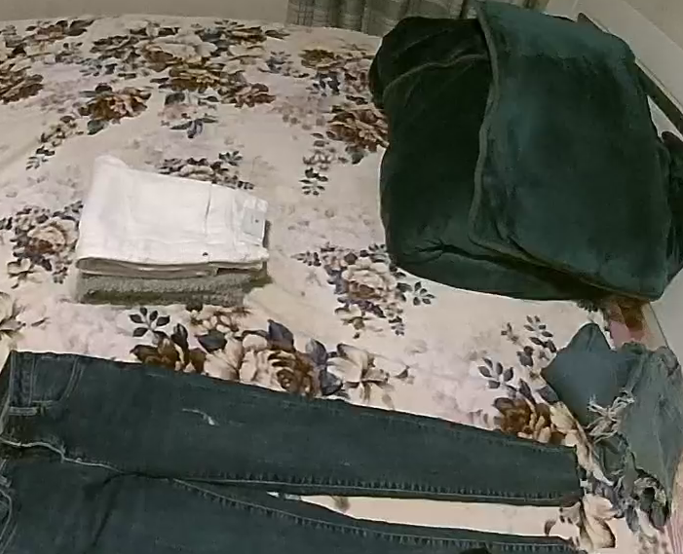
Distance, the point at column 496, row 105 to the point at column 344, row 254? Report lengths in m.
Best guess: 0.418 m.
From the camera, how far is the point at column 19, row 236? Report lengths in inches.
Estimated at 37.6 in.
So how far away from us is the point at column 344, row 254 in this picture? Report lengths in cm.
Depth: 109.0 cm.
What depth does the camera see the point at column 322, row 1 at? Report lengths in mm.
1749 mm.
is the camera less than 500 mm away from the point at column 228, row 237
nope
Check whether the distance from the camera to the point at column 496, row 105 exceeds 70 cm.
yep
